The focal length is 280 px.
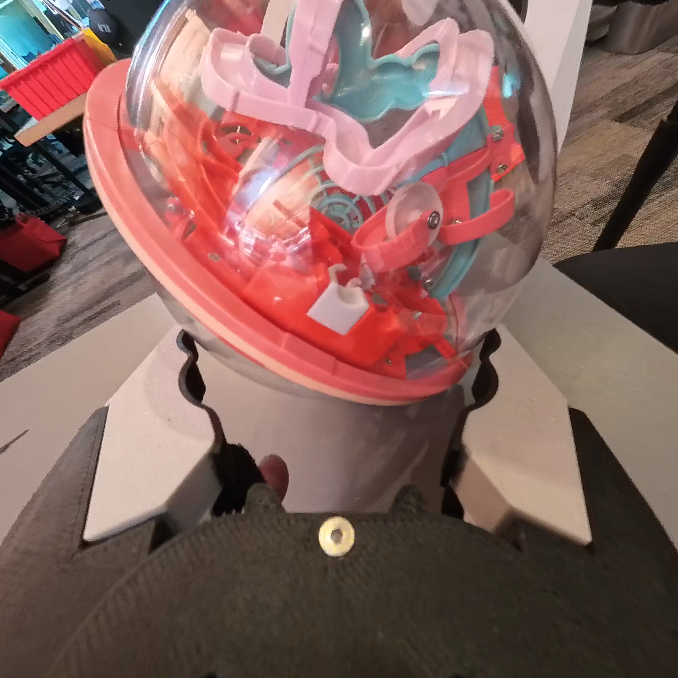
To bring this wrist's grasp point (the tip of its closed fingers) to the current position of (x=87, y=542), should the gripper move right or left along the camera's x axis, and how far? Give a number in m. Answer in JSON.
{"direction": "left", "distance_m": 0.046}

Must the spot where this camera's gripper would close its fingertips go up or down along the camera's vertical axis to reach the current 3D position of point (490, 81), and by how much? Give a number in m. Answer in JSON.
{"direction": "up", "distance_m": 0.047}

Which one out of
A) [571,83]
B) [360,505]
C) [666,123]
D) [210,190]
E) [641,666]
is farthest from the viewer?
[666,123]

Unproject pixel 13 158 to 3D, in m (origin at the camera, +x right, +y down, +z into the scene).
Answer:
(-3.291, -1.827, 2.877)

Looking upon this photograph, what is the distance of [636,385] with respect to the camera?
0.142m

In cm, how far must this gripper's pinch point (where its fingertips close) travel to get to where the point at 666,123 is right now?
50.3

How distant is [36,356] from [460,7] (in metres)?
2.446

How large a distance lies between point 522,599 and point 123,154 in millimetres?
115

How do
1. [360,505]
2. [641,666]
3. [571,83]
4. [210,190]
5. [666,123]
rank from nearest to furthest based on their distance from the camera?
[641,666], [210,190], [571,83], [360,505], [666,123]

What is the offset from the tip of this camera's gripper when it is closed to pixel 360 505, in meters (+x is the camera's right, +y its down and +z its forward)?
(0.012, 0.106, 0.003)

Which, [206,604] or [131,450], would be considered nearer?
[206,604]

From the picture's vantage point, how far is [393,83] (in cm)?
6.3

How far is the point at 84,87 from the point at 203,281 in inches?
55.99

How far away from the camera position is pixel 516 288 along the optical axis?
0.099m

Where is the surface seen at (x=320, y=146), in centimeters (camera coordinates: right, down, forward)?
(-0.4, -4.3, 6.3)

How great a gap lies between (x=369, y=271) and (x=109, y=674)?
0.242 feet

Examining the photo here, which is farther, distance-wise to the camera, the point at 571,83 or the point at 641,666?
the point at 571,83

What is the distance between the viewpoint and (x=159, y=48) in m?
0.067

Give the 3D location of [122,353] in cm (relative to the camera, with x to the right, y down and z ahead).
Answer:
(-21.8, 1.4, 28.7)

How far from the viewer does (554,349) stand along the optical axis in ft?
0.534

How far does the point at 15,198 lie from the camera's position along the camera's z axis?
8.977 feet

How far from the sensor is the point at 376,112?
0.062 m

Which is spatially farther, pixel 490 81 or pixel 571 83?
pixel 571 83

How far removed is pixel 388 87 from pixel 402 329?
0.178 feet

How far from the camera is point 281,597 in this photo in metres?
0.042

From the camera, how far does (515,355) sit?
99 mm

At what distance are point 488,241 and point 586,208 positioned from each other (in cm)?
137.9
